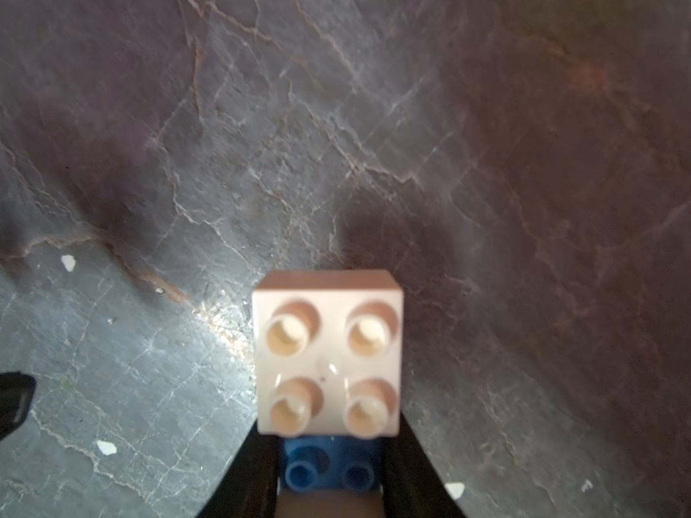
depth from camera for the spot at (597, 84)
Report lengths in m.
About 0.114 m.

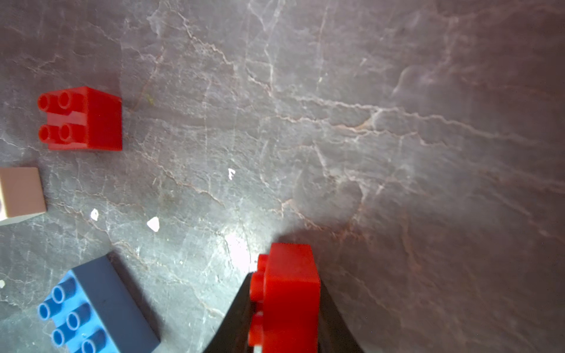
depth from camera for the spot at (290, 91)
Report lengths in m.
About 0.100 m.

